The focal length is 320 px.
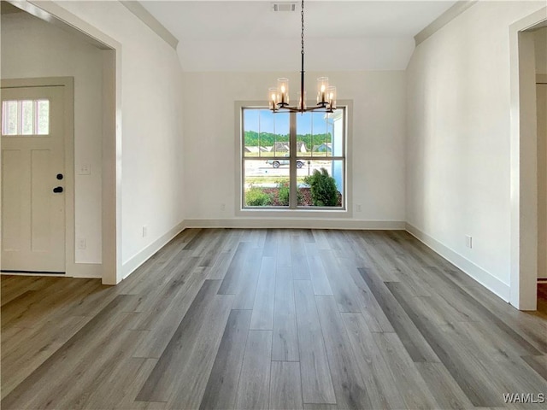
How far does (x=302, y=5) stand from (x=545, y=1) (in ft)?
7.75

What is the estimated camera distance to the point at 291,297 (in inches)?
112

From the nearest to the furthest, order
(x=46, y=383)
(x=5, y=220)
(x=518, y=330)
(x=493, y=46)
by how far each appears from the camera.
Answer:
(x=46, y=383) < (x=518, y=330) < (x=493, y=46) < (x=5, y=220)

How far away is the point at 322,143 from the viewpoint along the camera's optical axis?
582cm

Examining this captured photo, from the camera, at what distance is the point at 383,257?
4043 millimetres

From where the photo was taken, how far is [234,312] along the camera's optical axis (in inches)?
101

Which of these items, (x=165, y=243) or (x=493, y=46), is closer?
(x=493, y=46)

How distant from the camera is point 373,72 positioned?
545 cm

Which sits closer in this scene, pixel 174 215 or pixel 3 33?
pixel 3 33

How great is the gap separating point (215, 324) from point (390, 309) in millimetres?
1402

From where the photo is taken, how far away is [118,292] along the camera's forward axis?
9.73ft

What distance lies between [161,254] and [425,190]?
3.85m

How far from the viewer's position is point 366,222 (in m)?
5.67

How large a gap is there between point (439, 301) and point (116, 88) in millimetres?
3608

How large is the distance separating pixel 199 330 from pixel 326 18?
4.04 meters

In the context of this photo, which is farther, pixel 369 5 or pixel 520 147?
pixel 369 5

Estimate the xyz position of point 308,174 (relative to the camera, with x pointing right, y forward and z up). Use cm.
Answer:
(65, 588, 56)

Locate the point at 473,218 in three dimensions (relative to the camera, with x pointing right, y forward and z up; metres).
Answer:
(2.10, 3.36, -0.14)

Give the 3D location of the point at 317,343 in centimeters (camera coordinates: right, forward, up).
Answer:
(29, 211, -92)

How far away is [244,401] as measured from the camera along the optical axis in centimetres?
160

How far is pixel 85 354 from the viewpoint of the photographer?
78.0 inches

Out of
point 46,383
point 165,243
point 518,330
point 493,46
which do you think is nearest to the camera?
point 46,383

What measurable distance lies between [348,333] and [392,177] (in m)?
3.94
